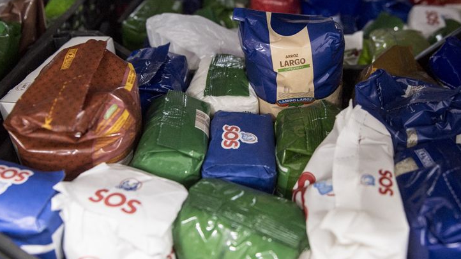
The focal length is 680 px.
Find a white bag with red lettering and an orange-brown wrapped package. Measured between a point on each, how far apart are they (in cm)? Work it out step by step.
White bag with red lettering: pixel (352, 226), depth ≈ 52.5 cm
Orange-brown wrapped package: pixel (78, 112), depth ≈ 59.0 cm
Difference in the image plane ≈ 24.4 cm
Depth difference = 59.0 − 52.5 = 6.5 cm
Straight-line distance = √(difference in the image plane² + depth difference²) = √(24.4² + 6.5²) = 25.3 cm
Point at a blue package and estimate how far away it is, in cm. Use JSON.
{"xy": [9, 207], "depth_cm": 53.9}
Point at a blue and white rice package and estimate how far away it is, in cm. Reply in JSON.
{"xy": [125, 238], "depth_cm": 54.2}
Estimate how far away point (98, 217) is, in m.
0.545
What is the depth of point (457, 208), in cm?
53.1
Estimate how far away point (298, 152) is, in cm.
64.8
